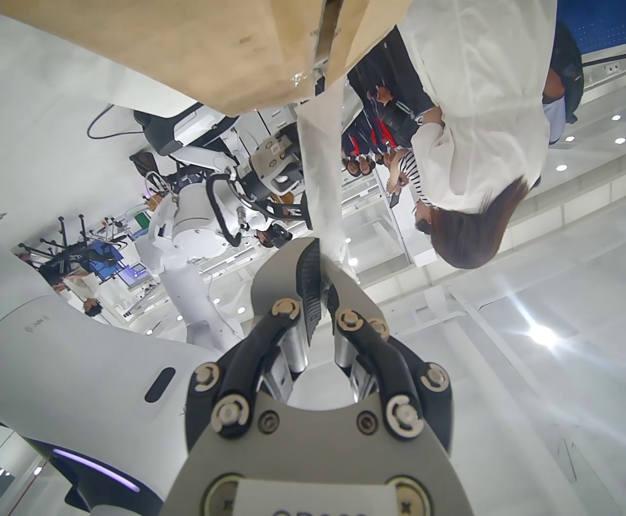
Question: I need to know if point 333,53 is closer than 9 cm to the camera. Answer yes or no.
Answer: No

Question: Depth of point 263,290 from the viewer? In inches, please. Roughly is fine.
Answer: Roughly 4 in

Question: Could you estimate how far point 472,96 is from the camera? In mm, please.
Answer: Roughly 545 mm

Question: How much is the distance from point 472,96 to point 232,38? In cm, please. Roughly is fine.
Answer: Roughly 65 cm

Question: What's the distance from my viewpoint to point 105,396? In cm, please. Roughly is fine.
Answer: Roughly 34 cm

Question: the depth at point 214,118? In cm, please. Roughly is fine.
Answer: Roughly 157 cm

